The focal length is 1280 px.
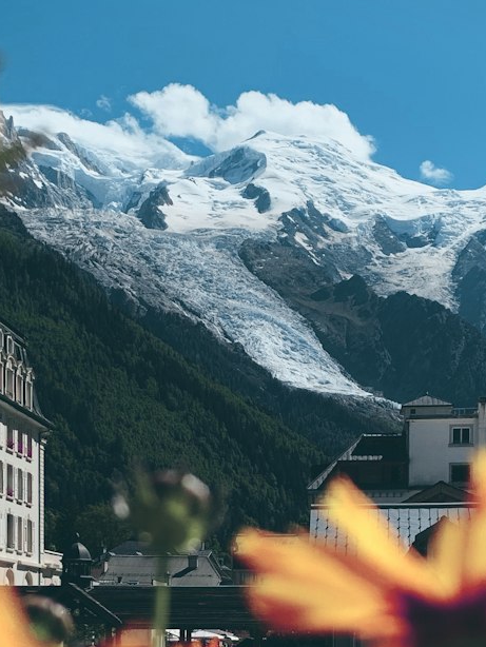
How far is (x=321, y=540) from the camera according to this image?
0.76 meters

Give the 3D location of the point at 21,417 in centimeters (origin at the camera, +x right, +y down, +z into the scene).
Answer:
(-974, 422, 5741)

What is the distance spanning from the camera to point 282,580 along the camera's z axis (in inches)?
25.7

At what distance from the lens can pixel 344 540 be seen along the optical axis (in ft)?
2.41

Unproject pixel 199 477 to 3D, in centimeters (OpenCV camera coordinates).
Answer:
(-4, 16, 131)

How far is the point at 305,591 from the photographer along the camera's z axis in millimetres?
659

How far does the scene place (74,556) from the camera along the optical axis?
2219 millimetres

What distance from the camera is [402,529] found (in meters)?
31.6

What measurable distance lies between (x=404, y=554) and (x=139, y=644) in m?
0.88

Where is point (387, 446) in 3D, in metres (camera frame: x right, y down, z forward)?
(7.73, 6.57, 68.09)

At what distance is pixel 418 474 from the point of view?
6415cm

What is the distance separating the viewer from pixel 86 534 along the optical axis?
75223mm

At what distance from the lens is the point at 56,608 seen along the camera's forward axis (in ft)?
3.76
